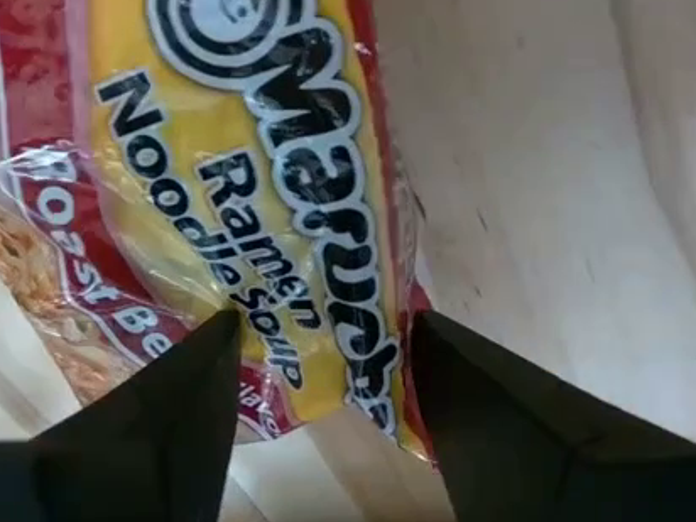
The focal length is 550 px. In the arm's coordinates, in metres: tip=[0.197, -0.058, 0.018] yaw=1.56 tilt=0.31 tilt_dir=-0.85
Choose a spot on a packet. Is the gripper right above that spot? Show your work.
Packet: at (122, 92)
Where the gripper would land: (331, 335)
Offset right in the image ≈ -0.033 m
Offset up in the image ≈ 0.049 m
Image right, in the arm's axes = (cos(yaw), sin(yaw)) = (cos(1.56), sin(1.56)) = (0.011, 1.000)
Image up, in the arm's axes = (-sin(yaw), cos(yaw)) = (-1.000, 0.011)
Move = offset right × image right + offset up × image up = -0.033 × (0.011, 1.000) + 0.049 × (-1.000, 0.011) = (-0.049, -0.032) m
New position = tip + move = (0.197, -0.058) + (-0.049, -0.032) = (0.148, -0.090) m
Length of the move = √((-0.049)² + (-0.032)²) = 0.059 m
Lined up (within 0.02 m)? 0.059 ≥ 0.02, so no
